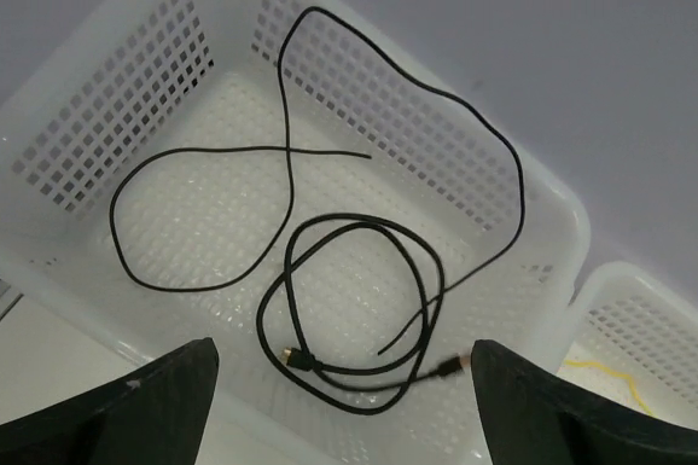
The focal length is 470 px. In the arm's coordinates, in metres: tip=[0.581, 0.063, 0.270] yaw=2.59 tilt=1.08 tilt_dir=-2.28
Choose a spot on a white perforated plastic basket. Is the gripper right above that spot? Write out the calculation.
White perforated plastic basket: at (158, 75)
Where the gripper would land: (269, 366)
Error right in the picture ≈ -0.088 m
Error up in the picture ≈ 0.199 m
Picture right, in the arm's axes = (cos(yaw), sin(yaw)) = (cos(2.59), sin(2.59)) = (-0.852, 0.524)
Picture up, in the arm's axes = (-sin(yaw), cos(yaw)) = (-0.524, -0.852)
Move = error right * picture right + error up * picture up = -0.088 * (-0.852, 0.524) + 0.199 * (-0.524, -0.852) = (-0.029, -0.216) m
New position = tip + move = (0.581, 0.063) + (-0.029, -0.216) = (0.552, -0.153) m
Distance to move = sqrt((-0.029)^2 + (-0.216)^2) = 0.218 m
Lined up (within 0.02 m)? 0.218 >= 0.02, so no
